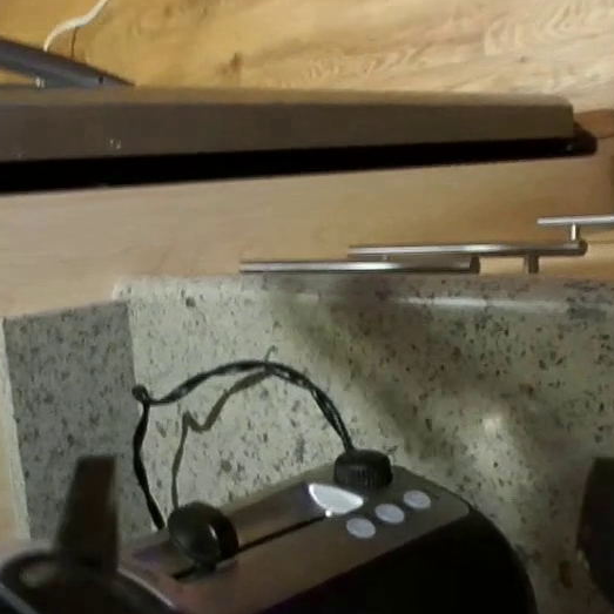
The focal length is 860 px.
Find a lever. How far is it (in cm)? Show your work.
Location: (201, 537)
Opposite edges: (179, 507), (224, 559)
Span in the image = √((224 - 179)² + (559 - 507)²) = 69 px
True span ≈ 2.9 cm
Distance = focal length × true span / span in the image = 860 × 2.9 / 69 = 36.1 cm
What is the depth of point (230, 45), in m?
1.694
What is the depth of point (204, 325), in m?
0.545
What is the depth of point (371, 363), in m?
0.450
